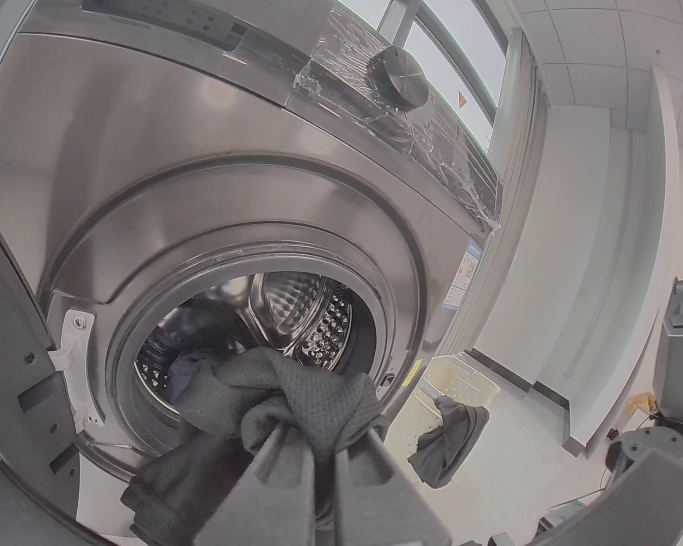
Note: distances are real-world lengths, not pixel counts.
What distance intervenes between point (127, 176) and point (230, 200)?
0.233 ft

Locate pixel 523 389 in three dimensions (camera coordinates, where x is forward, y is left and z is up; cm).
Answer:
(179.2, -168.4, -106.6)

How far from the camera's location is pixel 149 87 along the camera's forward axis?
0.092 m

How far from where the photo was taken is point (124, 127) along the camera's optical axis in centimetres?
9.3

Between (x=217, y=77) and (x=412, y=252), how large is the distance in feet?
0.813

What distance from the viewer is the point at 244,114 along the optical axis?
0.424 ft

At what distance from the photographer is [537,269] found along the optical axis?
188.4 cm

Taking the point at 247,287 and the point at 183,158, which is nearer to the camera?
the point at 183,158

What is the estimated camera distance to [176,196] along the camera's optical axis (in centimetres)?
13.2

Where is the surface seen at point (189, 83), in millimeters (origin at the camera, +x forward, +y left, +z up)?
(104, 90, 116)

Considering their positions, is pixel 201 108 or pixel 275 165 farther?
pixel 275 165

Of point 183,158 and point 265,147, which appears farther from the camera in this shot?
point 265,147

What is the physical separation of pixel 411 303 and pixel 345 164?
20.4 centimetres

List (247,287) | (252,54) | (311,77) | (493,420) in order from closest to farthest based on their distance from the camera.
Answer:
1. (252,54)
2. (311,77)
3. (247,287)
4. (493,420)

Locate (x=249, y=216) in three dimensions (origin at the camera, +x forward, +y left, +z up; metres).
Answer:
(0.167, 0.068, 0.042)

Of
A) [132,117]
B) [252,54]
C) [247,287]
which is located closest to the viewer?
[132,117]

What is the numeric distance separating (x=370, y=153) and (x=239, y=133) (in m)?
0.108

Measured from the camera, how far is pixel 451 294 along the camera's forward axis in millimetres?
358

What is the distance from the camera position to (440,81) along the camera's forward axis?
3.858 feet

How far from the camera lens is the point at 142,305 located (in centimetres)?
13.7

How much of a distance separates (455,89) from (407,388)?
5.843ft

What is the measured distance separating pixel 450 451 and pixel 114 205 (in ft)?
2.559

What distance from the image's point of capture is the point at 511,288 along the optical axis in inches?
80.80
